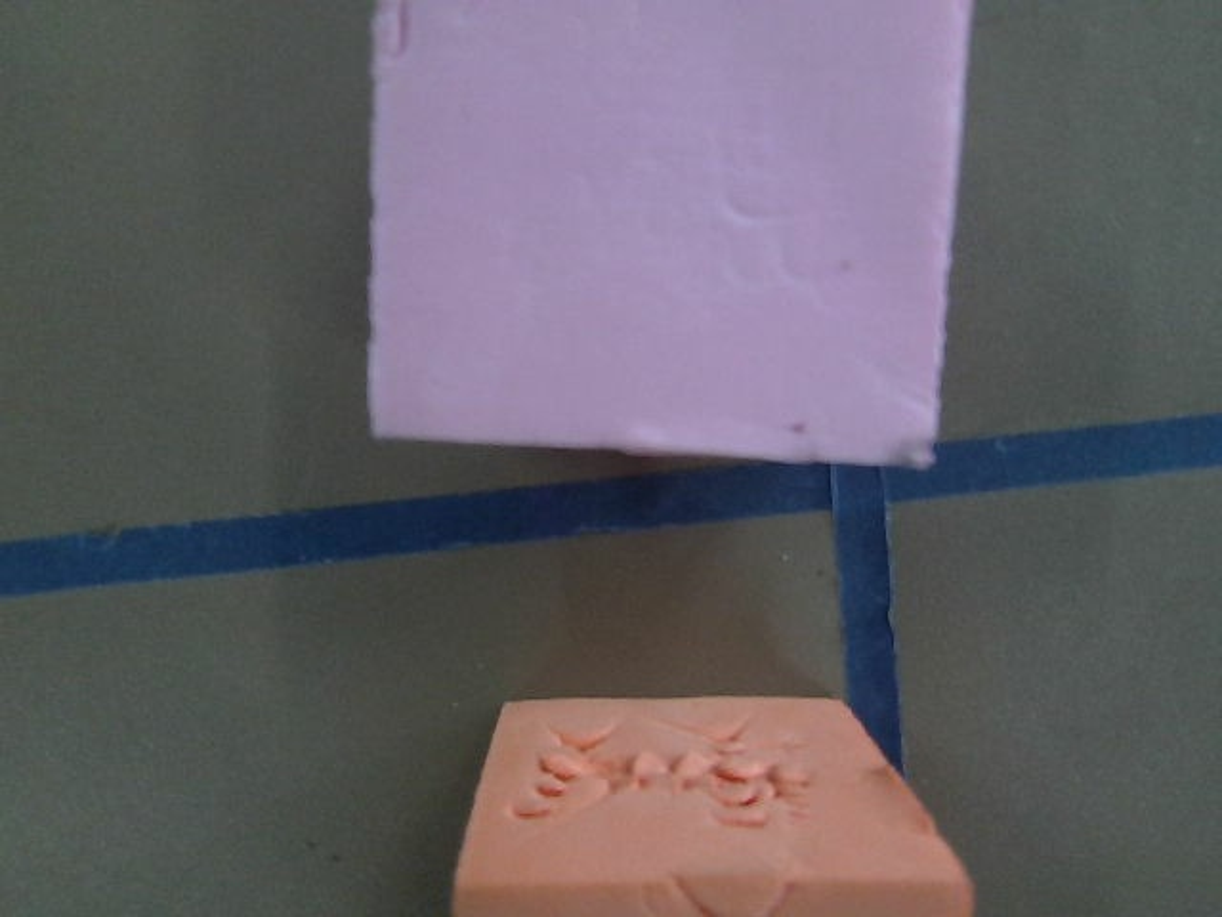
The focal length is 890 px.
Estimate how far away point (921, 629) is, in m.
0.162
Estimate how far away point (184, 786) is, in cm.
16.1
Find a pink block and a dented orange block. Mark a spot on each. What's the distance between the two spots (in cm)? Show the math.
Pink block: at (661, 220), depth ~ 9.5 cm
Dented orange block: at (707, 822), depth ~ 11.7 cm
Difference in the image plane ~ 7.3 cm
Depth difference = 11.7 - 9.5 = 2.2 cm
Total distance = sqrt(difference in the image plane**2 + depth difference**2) = sqrt(7.3**2 + 2.2**2) = 7.6 cm
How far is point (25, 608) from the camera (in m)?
0.156
